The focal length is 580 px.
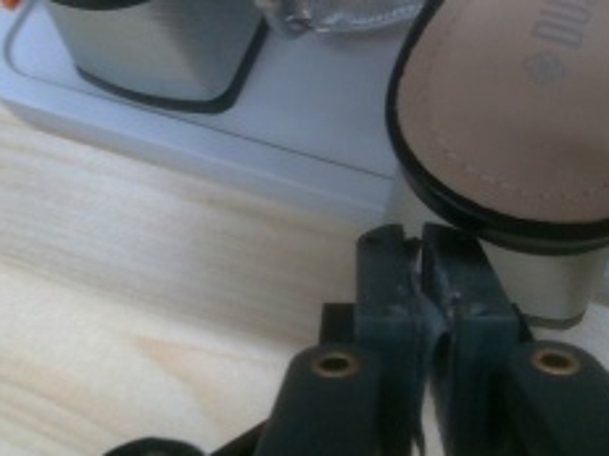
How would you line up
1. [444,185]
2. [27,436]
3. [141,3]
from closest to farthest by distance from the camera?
[444,185], [141,3], [27,436]

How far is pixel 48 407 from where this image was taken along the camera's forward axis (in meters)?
0.155

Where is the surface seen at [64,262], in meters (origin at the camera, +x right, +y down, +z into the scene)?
(-0.067, 0.010, 0.168)

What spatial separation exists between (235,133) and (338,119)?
2.9 centimetres

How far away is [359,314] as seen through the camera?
0.077 meters

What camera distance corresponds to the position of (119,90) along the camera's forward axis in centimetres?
17.1

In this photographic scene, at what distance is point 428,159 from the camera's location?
8.9 cm

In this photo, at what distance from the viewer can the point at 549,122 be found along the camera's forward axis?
9.1cm

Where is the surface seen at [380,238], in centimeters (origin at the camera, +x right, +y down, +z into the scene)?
(1.3, 0.2, 9.7)

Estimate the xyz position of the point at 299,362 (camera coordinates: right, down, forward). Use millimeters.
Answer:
(0, 17, 71)

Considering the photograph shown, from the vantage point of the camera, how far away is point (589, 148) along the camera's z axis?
0.104 meters

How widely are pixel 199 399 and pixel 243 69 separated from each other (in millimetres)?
91

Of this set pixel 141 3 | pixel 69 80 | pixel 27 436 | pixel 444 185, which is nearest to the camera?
pixel 444 185

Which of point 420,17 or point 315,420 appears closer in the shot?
point 315,420

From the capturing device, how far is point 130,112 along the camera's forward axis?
0.554 feet

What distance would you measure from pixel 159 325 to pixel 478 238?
3.82 inches

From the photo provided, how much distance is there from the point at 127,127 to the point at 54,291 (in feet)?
0.164

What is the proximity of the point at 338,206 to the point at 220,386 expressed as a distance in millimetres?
56

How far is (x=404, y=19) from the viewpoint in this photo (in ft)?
0.535

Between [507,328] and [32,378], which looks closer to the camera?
[507,328]

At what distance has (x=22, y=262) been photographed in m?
0.170

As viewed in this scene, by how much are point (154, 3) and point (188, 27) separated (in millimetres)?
11
